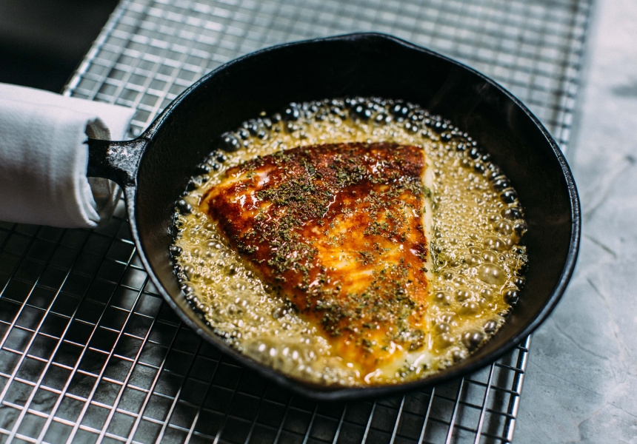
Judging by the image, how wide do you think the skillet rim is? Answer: ~18.0cm
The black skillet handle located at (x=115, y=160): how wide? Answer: ~2.3cm
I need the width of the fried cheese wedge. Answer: ~9.1cm
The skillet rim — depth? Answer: ~27.5cm
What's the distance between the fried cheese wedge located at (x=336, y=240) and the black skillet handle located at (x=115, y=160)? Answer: ~10.5cm
